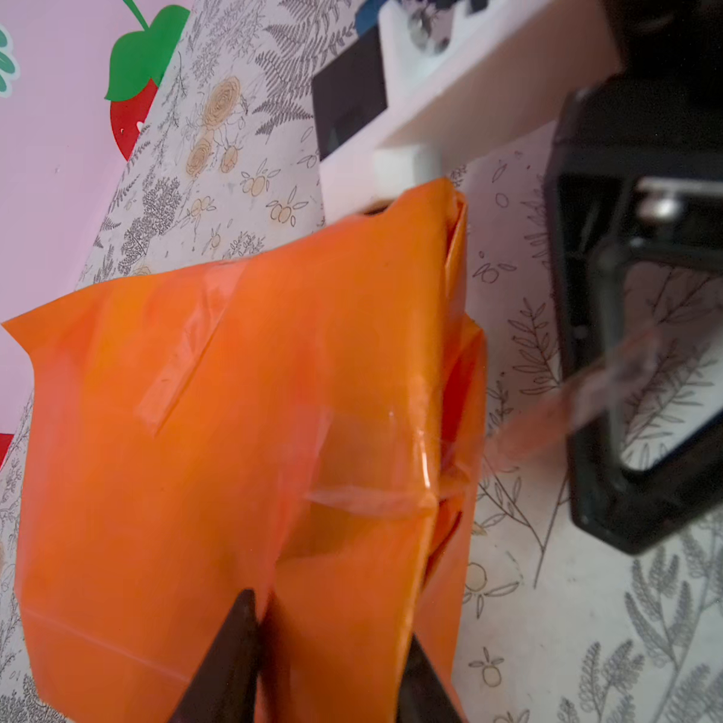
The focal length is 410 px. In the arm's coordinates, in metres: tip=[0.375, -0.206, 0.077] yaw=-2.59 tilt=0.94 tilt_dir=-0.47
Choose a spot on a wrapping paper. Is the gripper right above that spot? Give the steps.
Wrapping paper: at (226, 438)
Spot straight below the gripper: (322, 605)
Gap right in the image ≈ -0.028 m
Gap up in the image ≈ 0.038 m
Image right, in the arm's axes = (cos(yaw), sin(yaw)) = (cos(-2.59), sin(-2.59)) = (-0.852, -0.524)
Image up, in the arm's axes = (-sin(yaw), cos(yaw)) = (0.524, -0.852)
Move = gap right × image right + gap up × image up = -0.028 × (-0.852, -0.524) + 0.038 × (0.524, -0.852) = (0.044, -0.018) m
Target = tip + move = (0.375, -0.206) + (0.044, -0.018) = (0.419, -0.224) m
Distance to move = √(0.044² + (-0.018)²) = 0.048 m
Lined up (within 0.02 m)? 0.048 ≥ 0.02, so no
